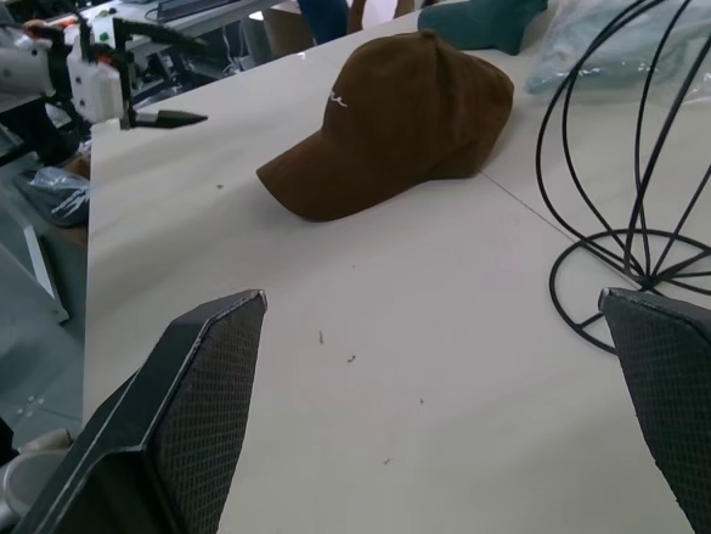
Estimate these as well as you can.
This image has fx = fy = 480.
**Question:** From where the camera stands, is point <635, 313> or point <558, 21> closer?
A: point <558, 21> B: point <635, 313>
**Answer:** B

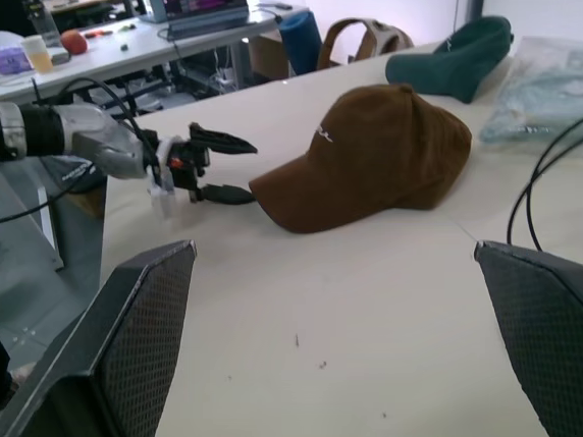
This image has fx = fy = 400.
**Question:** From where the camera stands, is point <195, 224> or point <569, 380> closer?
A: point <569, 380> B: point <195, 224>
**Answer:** A

